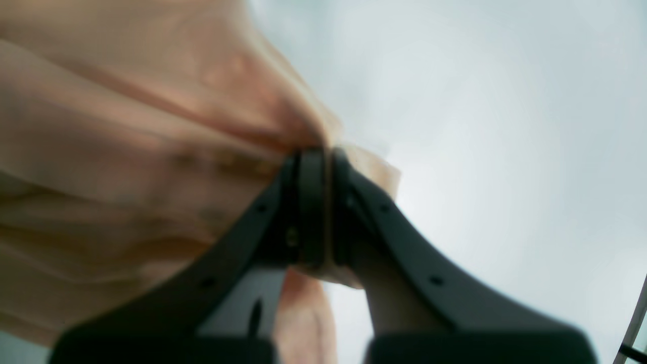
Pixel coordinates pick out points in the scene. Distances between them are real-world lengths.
From the spot at 534,103, how far is the spot at 221,156? Reply in plain English.
Answer:
Looks like 251 millimetres.
How far does the camera sit from the spot at 221,156? Reply in plain English.
Answer:
Maybe 130 millimetres.
Which is nearer to the camera, would you say: the spot at 623,61 or the spot at 267,124? Reply in plain English.
Answer:
I'd say the spot at 267,124.
Report the depth difference of the spot at 512,152 with respect to the spot at 496,301. Reply in plain English.
Answer:
About 178 millimetres further away.
